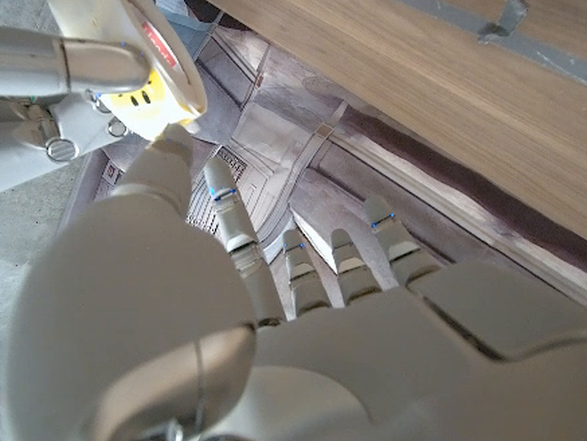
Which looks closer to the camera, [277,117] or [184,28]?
[277,117]

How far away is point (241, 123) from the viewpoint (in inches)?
24.91

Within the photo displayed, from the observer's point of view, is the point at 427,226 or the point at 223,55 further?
the point at 223,55

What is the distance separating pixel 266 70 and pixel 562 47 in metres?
0.492

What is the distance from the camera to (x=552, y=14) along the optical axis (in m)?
0.188

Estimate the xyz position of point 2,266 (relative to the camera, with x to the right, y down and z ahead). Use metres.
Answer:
(-0.934, 0.135, 0.853)

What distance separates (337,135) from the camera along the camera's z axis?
20.94 inches

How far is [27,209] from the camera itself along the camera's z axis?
820 millimetres

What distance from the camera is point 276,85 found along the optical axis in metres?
0.604

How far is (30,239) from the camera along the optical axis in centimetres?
87.6

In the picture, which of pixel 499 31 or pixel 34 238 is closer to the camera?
pixel 499 31

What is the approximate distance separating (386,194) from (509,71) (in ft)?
0.803

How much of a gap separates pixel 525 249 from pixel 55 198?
44.96 inches

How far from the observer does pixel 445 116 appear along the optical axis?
38.0 cm

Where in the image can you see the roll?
(157, 101)

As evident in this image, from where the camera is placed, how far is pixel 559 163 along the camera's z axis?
1.013 feet

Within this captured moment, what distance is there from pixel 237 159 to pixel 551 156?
472mm

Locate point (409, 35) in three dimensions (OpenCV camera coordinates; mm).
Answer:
(101, -151, 289)
